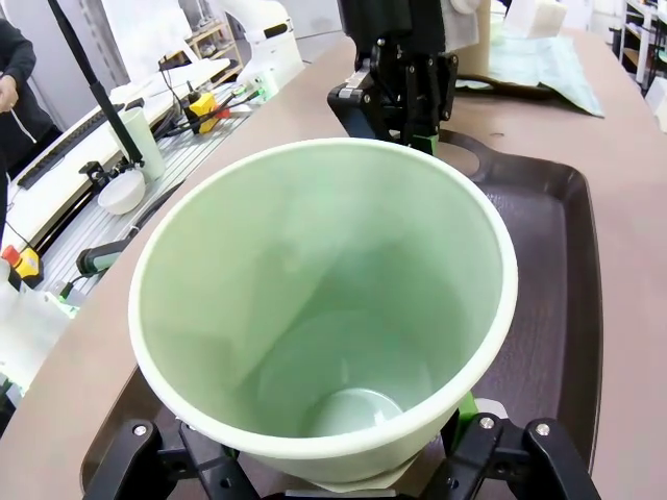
### Please tell me the depth of the spot at (423, 205) as seen from the camera. Tell me briefly.
It's roughly 10.7cm from the lens.

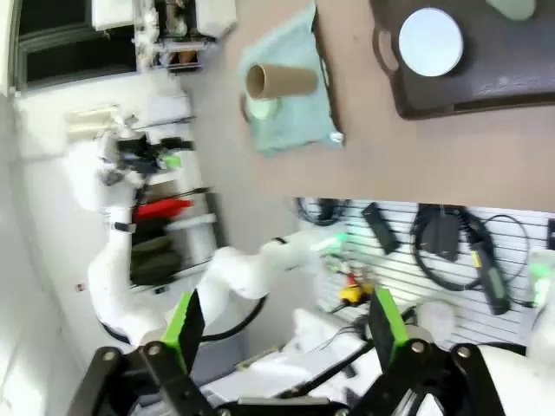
### Please tell me the depth of the spot at (86, 326) as seen from the camera. Tell me briefly.
It's roughly 362.1cm from the lens.

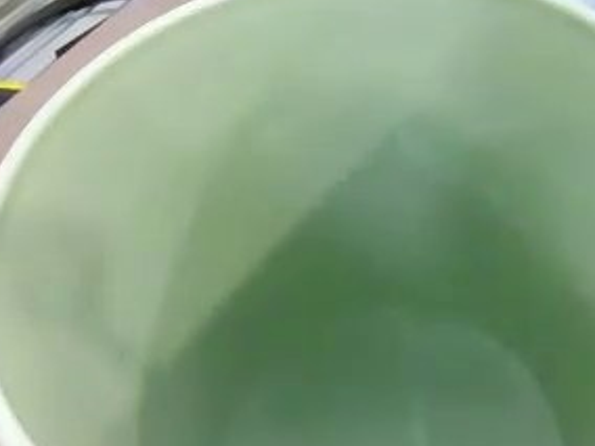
### Please tell me the depth of the spot at (210, 440) as seen from the camera. Tell me briefly.
It's roughly 14.0cm from the lens.

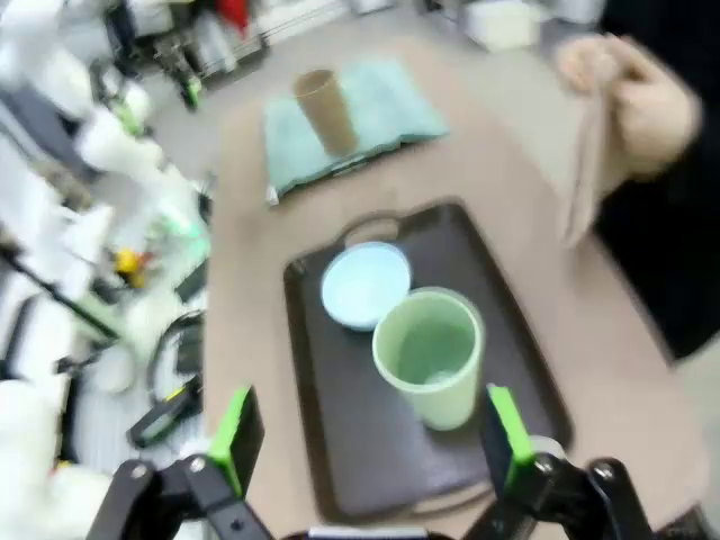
### Please tell me the depth of the spot at (510, 284) as seen from the camera. Tell me briefly.
It's roughly 47.5cm from the lens.

